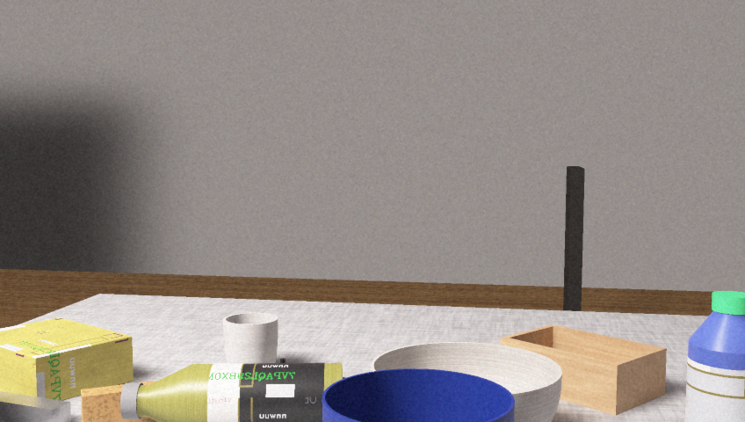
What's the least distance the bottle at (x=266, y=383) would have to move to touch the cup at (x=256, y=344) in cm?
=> 12.8
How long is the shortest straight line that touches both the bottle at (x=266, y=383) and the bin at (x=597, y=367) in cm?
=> 19.8
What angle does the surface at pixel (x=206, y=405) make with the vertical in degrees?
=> 10
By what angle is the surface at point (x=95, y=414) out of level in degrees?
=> 90
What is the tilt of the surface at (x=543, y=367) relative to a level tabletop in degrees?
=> 88
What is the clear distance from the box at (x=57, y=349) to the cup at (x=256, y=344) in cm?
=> 9.4
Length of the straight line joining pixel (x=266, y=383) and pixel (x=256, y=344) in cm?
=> 18.5
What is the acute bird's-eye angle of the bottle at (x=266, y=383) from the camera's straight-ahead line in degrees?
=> 88
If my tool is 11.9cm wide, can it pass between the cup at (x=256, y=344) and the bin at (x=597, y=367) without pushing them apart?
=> yes
